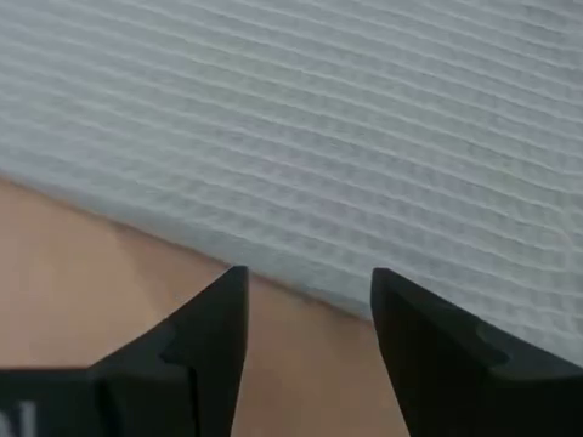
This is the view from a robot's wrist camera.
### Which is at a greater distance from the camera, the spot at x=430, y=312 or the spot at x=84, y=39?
the spot at x=84, y=39

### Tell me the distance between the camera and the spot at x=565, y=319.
13.8 cm

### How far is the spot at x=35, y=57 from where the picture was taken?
15.0 cm

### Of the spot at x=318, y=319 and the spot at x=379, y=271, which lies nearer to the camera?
the spot at x=379, y=271

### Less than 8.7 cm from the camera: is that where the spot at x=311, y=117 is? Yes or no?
no

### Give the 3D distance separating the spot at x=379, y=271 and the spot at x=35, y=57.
15.3 cm

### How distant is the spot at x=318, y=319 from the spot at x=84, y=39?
14.2 cm

